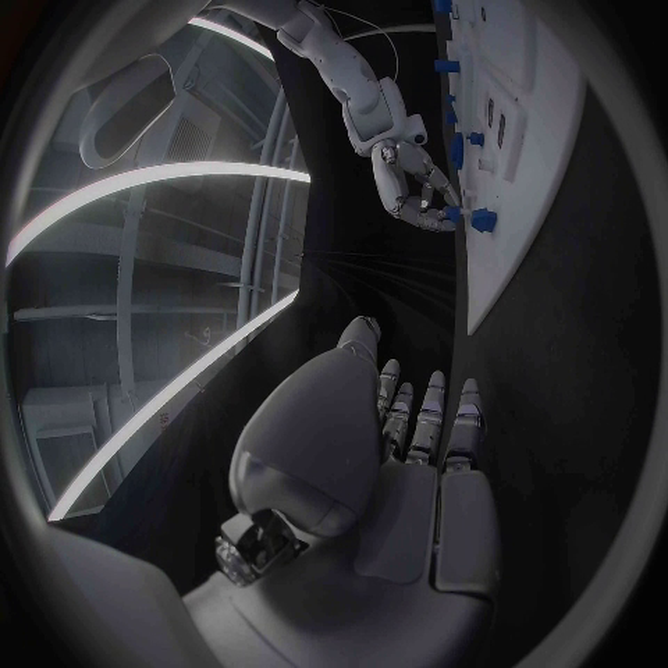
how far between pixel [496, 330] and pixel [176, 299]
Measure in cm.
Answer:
~254.4 cm
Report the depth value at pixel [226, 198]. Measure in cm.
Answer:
~204.4 cm
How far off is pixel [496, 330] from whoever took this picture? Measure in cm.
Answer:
~12.2 cm
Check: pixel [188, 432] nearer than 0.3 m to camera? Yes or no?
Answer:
no
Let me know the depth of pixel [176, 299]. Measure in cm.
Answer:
~170.8 cm
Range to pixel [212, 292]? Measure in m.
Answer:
~2.143 m
